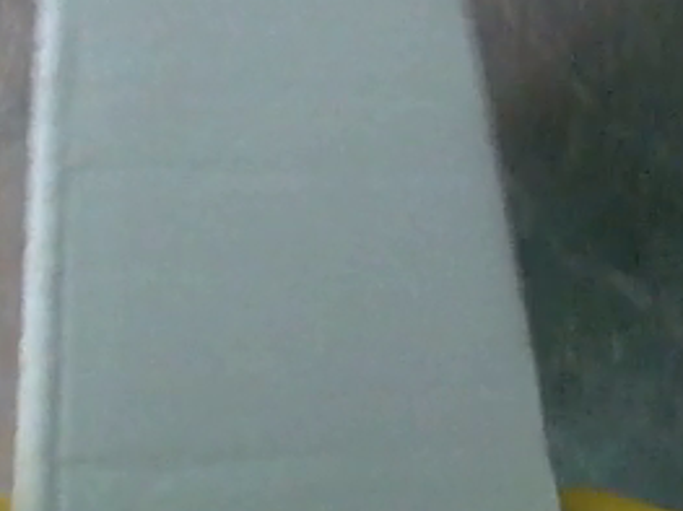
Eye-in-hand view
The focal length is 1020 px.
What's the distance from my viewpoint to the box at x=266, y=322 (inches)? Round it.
3
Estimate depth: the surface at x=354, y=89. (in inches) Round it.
4
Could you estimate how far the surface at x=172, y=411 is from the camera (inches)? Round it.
3
